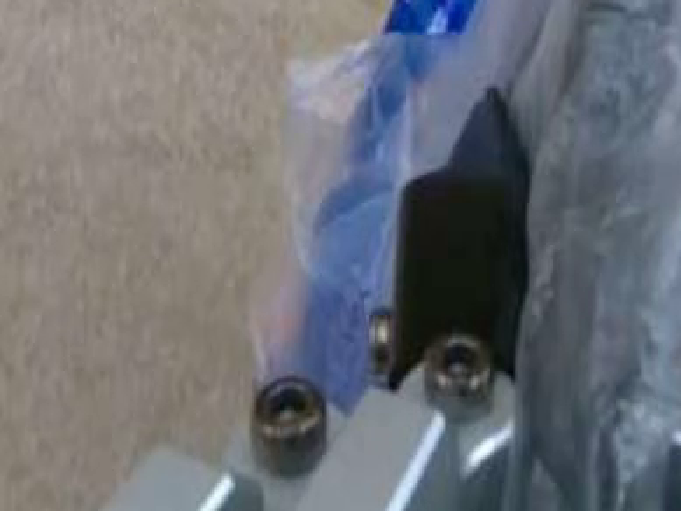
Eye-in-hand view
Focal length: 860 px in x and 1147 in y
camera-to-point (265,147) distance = 50.6 centimeters
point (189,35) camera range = 51.7 centimeters
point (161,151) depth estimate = 49.4 centimeters
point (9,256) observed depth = 46.3 centimeters
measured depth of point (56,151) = 48.3 centimeters
